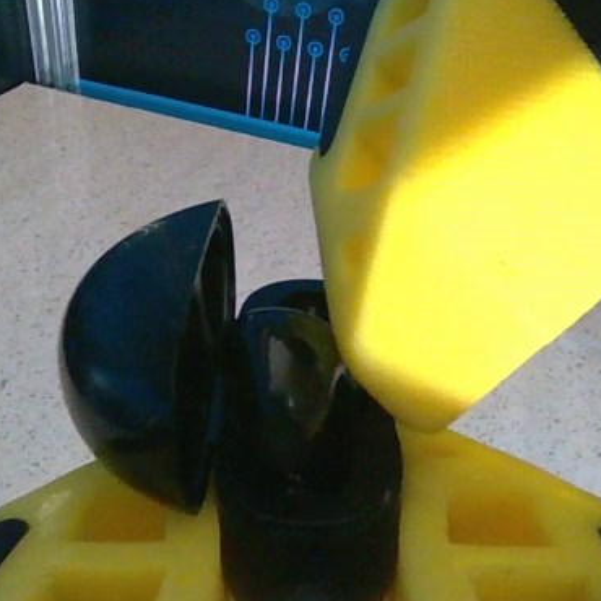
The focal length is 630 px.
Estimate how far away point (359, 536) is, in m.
0.06
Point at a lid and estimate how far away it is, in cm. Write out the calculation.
Pixel: (148, 317)
Edge pixels: (63, 339), (216, 358)
Span in the image = √((216 - 63)² + (358 - 339)²) = 154 px
Actual span ≈ 1.7 cm
Distance = focal length × actual span / span in the image = 630 × 1.7 / 154 = 7.0 cm
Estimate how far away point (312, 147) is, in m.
0.72
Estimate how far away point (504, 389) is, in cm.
42.3
